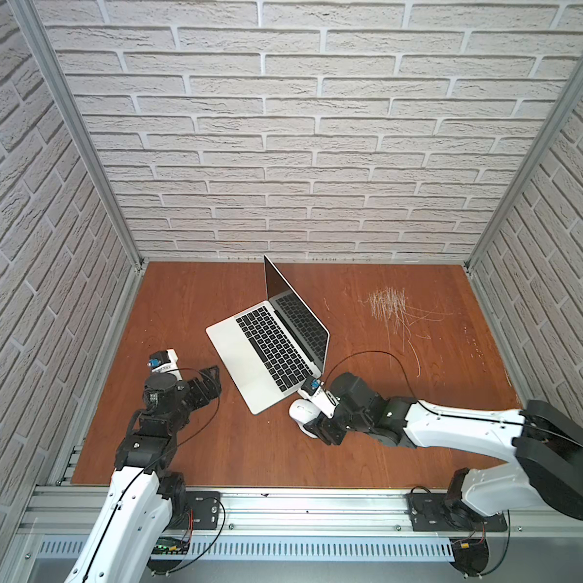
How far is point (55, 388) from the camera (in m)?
0.843
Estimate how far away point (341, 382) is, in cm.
68.8
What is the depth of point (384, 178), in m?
1.025
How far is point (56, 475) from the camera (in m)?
0.846
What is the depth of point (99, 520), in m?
0.493
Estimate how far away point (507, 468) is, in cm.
56.6
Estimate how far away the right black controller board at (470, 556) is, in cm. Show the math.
True size ≈ 7.4 cm
Edge pixels: (452, 556), (488, 556)
Size in the image = 488 − 452 = 36 px
Focal length ≈ 350 px
Distance = focal length × true size / size in the image = 350 × 7.4 / 36 = 71.9 cm
